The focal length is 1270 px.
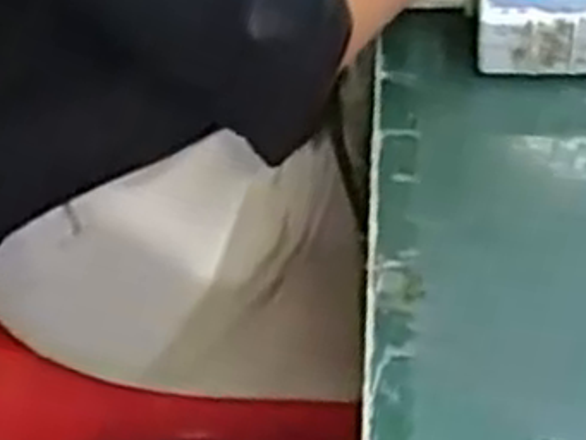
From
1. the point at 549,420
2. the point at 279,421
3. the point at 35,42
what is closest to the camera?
the point at 549,420

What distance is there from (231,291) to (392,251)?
237 mm

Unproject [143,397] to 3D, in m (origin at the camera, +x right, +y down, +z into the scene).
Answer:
(-0.088, 0.106, 0.774)

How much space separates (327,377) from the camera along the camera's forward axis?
0.71m

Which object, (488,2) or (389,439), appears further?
(488,2)

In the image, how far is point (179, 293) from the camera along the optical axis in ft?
2.20

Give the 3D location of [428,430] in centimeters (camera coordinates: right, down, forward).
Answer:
(4.0, 6.3, 37.8)

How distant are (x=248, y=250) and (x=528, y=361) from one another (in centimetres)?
29.2

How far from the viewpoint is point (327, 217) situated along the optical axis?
2.252ft

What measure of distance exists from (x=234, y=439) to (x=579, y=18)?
1.367ft

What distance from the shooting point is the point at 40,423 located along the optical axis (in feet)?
2.81

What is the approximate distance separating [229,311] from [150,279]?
0.150 ft

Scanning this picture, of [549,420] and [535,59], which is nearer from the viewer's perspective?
[549,420]

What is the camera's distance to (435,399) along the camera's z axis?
0.39 metres

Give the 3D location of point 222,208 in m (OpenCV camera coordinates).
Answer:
(-0.035, -0.006, 0.662)

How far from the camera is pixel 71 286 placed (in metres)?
0.69

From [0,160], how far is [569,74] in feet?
1.11

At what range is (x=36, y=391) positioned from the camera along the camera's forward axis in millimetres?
816

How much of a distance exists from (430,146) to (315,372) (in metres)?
0.26

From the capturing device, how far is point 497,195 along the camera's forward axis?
1.477ft

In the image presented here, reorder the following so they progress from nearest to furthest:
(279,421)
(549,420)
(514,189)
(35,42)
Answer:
(549,420), (514,189), (35,42), (279,421)

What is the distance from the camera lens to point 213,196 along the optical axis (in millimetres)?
663

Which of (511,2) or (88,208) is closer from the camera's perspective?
(511,2)
